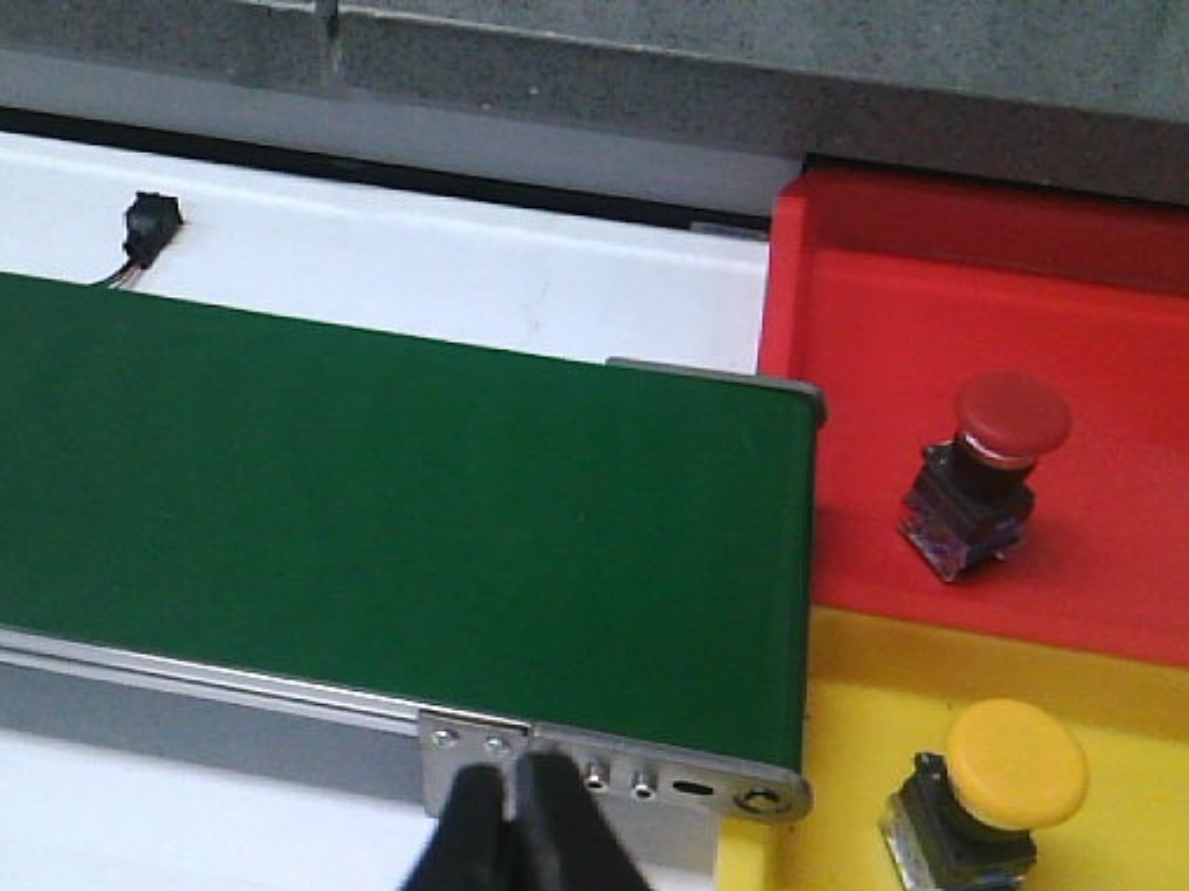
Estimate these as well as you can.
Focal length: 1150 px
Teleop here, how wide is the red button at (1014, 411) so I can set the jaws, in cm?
3.7 centimeters.
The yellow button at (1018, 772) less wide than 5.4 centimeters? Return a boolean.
True
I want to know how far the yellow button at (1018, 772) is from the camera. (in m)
0.316 meters.
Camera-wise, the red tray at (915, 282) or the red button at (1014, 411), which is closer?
The red button.
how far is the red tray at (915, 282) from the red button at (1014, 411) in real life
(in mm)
174 millimeters.
